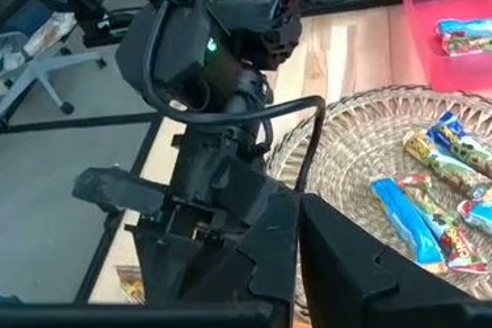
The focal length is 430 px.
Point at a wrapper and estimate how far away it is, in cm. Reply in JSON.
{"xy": [404, 215], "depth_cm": 45.7}
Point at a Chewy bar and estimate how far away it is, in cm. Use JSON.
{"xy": [448, 133], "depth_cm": 52.0}
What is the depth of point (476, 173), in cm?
46.9
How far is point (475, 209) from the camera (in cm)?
44.3
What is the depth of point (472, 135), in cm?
53.3
